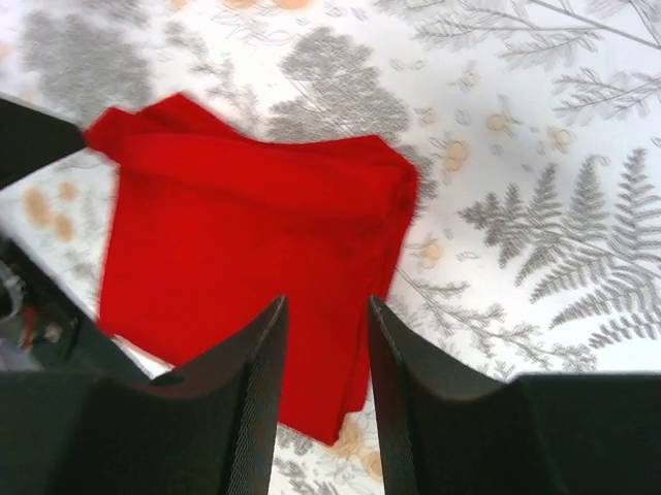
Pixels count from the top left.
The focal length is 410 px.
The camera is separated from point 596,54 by 19.0 cm.
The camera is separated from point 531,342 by 23.4 cm.
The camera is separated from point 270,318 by 11.8 cm.
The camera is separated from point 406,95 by 23.0 cm.
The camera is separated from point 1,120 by 17.6 cm.
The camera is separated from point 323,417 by 26.6 cm.
